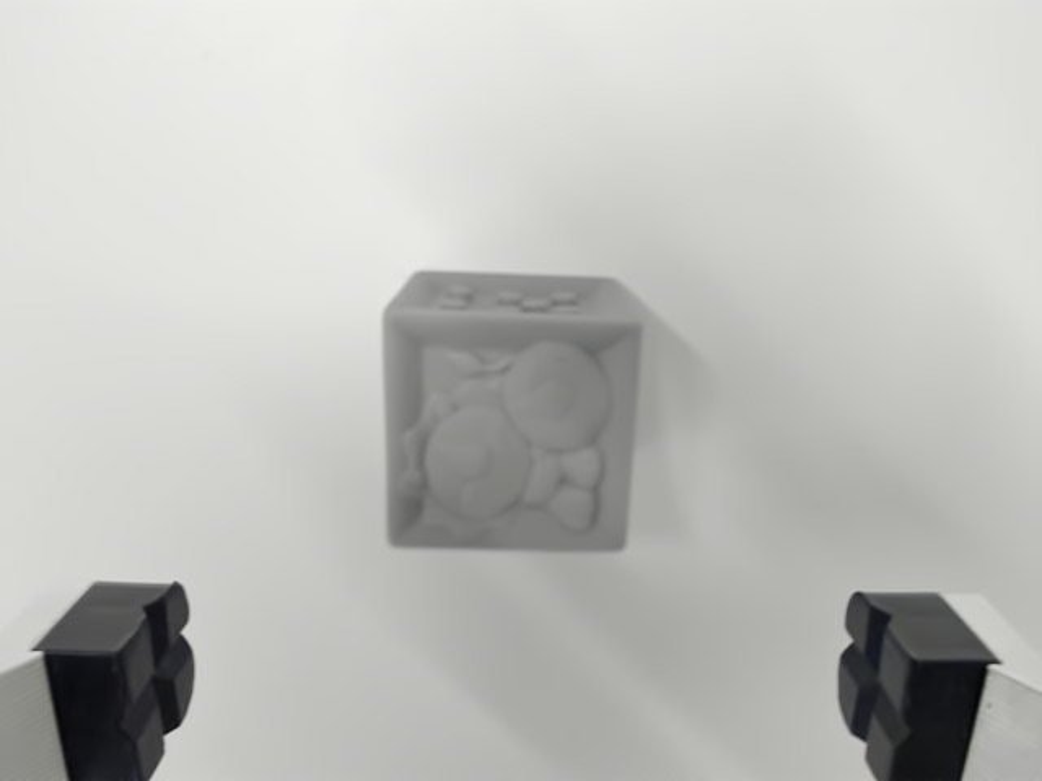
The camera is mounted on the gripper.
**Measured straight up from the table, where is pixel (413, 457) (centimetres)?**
5.1

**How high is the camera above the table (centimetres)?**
21.8

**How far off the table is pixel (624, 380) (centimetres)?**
5.1

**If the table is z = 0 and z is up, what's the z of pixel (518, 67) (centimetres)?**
0.0

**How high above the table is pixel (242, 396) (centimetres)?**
0.0

